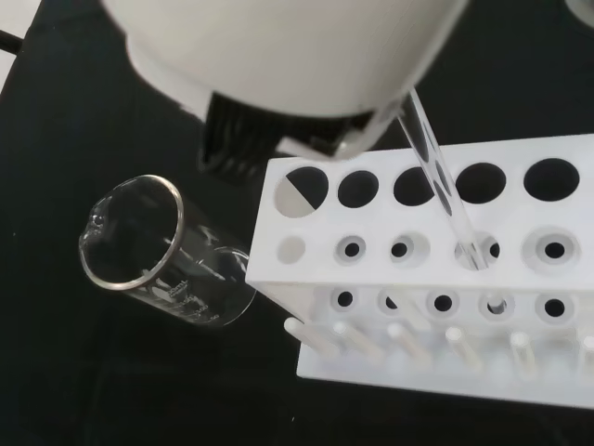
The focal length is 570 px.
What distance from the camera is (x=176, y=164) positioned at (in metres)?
0.463

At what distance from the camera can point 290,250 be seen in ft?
0.941

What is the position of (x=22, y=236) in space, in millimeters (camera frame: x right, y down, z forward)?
(-243, 11, 503)

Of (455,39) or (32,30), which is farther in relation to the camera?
(32,30)

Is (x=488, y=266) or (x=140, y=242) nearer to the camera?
(x=488, y=266)

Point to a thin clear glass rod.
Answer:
(445,181)

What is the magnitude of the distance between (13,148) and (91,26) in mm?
150

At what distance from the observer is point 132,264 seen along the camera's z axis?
0.350 m

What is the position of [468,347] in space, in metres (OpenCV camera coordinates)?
(0.078, 0.058, 0.265)

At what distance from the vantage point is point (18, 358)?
1.460 ft

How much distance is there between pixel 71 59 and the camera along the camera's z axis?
0.586m

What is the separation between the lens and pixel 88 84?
21.88 inches

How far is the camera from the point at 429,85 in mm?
396

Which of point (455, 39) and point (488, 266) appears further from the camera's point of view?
point (455, 39)

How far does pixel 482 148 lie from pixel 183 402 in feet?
0.805

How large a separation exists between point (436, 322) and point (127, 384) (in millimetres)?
217

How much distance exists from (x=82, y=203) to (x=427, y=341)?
32.1cm

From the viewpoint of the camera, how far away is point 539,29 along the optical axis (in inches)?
14.94

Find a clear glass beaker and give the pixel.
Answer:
[159, 255]

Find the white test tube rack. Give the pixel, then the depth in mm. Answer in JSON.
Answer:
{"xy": [436, 269], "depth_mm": 245}
